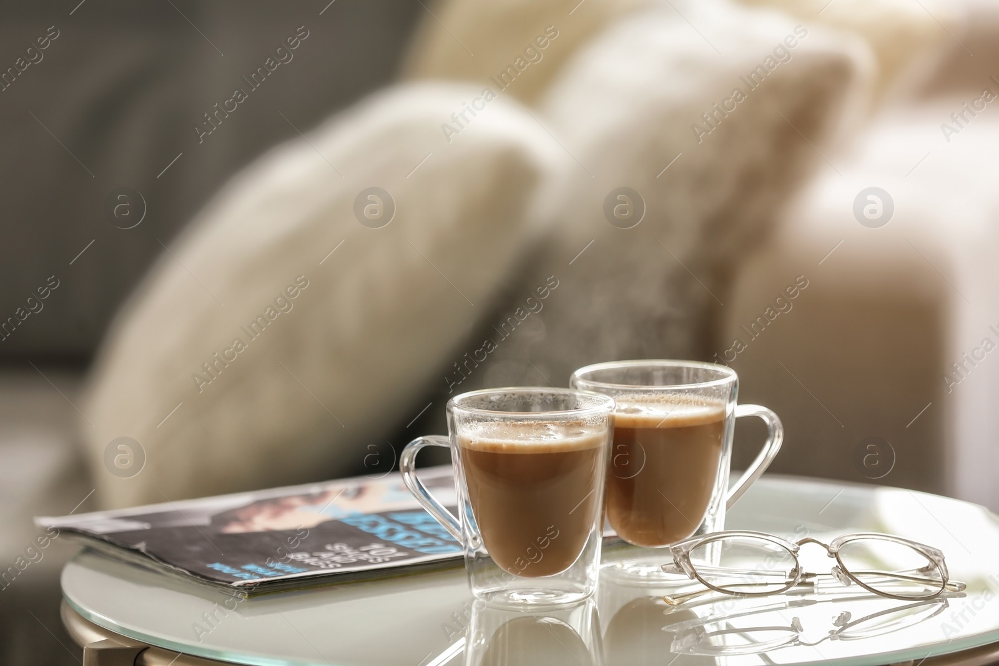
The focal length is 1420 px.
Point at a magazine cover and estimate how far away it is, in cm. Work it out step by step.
Pixel: (281, 534)
Endpoints: (35, 522), (442, 528)
Size in pixels = sqrt((442 - 35)^2 + (528 - 522)^2) = 407 px
Physical size: about 21.0 cm
Distance from the camera = focal length * physical size / size in pixels = 1420 * 21.0 / 407 = 73.3 cm
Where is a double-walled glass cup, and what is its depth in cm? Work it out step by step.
Pixel: (526, 490)
Endpoints: (517, 389), (534, 606)
Size in pixels = sqrt((534 - 517)^2 + (606 - 389)^2) = 218 px
Physical size: about 9.8 cm
Distance from the camera = focal length * physical size / size in pixels = 1420 * 9.8 / 218 = 63.8 cm
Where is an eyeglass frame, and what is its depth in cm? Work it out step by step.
Pixel: (798, 574)
Endpoints: (664, 565), (963, 583)
Size in pixels = sqrt((963 - 664)^2 + (583 - 565)^2) = 300 px
Physical size: about 13.9 cm
Distance from the camera = focal length * physical size / size in pixels = 1420 * 13.9 / 300 = 65.8 cm
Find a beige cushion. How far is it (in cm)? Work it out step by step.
Pixel: (321, 296)
Endpoints: (101, 489), (529, 117)
Size in pixels = sqrt((529 - 101)^2 + (489 - 117)^2) = 567 px
Physical size: about 42.6 cm
Distance from the camera = focal length * physical size / size in pixels = 1420 * 42.6 / 567 = 106.7 cm
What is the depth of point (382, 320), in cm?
105.2
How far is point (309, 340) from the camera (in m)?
1.060
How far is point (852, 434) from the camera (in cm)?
103.0
